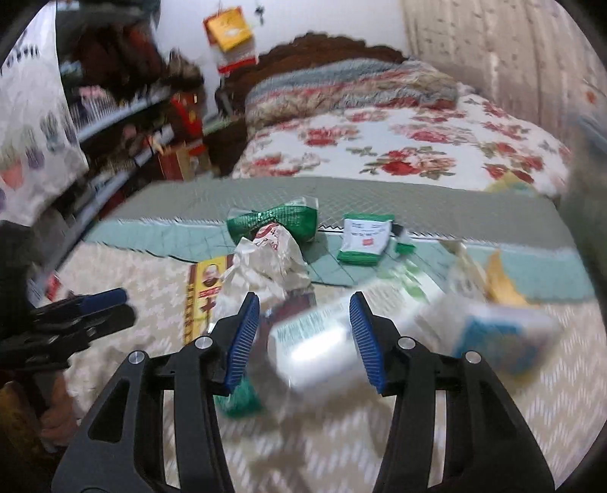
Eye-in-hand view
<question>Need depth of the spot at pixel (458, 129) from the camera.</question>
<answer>72.7cm</answer>
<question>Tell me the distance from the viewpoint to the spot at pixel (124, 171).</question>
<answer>102.6cm</answer>
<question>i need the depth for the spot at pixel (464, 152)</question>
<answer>55.4cm</answer>
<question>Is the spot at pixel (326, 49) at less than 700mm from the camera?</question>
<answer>no</answer>
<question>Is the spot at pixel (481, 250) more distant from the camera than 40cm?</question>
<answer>no</answer>
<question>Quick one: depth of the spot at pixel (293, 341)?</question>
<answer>13.1cm</answer>
